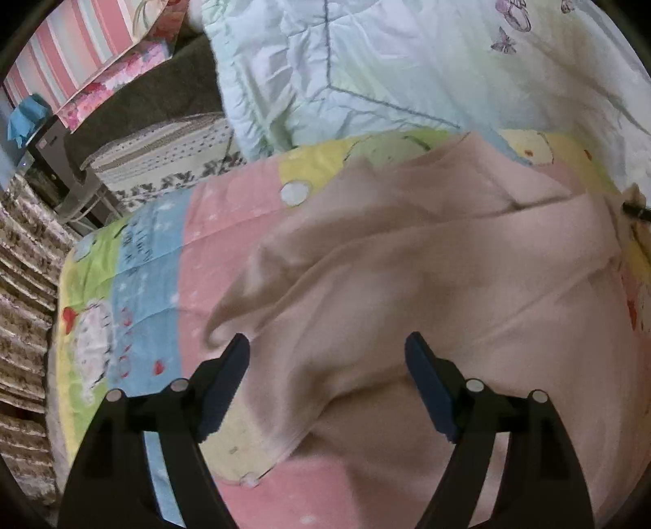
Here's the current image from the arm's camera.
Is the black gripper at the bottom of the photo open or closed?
The gripper is open, with a wide gap between its two fingers.

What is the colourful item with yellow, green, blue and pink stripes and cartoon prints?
It is a quilt or similar padded bed cover.

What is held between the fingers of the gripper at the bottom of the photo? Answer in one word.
Nothing

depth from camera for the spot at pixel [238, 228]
0.23 m

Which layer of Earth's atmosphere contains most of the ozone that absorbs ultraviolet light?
The stratosphere contains most of the ozone.

